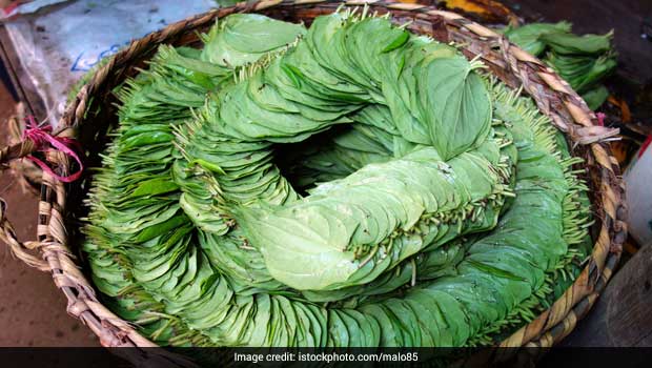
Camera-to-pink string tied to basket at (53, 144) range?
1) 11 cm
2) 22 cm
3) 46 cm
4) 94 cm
4
